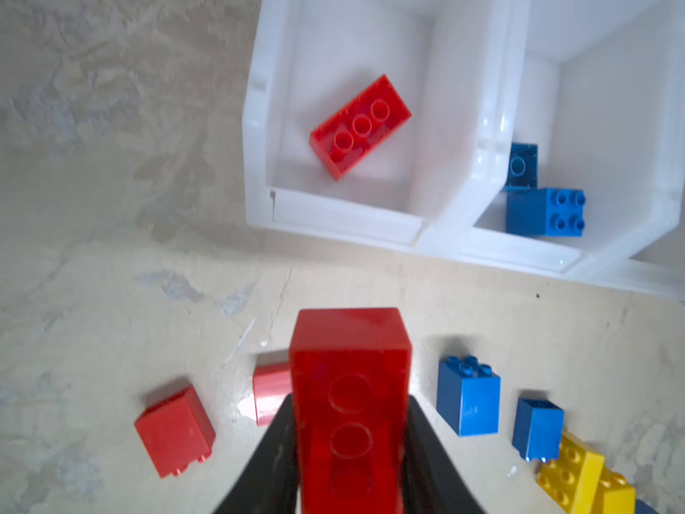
Tapping the red lego @ (x=352, y=132) on its right side as the camera sees it: will that move the red lego @ (x=352, y=132) away from the blue square brick @ (x=466, y=381)? Answer: Yes.
Was the camera aimed too far left to have the blue square brick @ (x=466, y=381) centred? Answer: Yes.
If a point cloud filter discards everything beyond a cutoff distance, which of the blue square brick @ (x=466, y=381) or the long red plastic brick @ (x=349, y=350) could survive while the other is cut? Answer: The long red plastic brick.
If a level laser beam moves downward across the image from its top, which of the red lego @ (x=352, y=132) or the long red plastic brick @ (x=349, y=350) does it cross first? Answer: The red lego.
